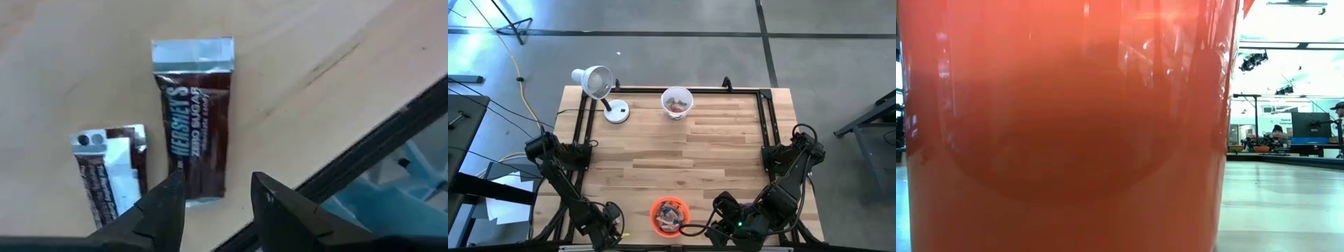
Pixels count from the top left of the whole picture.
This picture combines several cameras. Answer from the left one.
my fingertips and the black frame rail near (359, 154): how far apart?
=> 8.9 cm.
In a straight line, how far is the smaller bar near (110, 174) from the fingertips?
=> 4.8 cm.
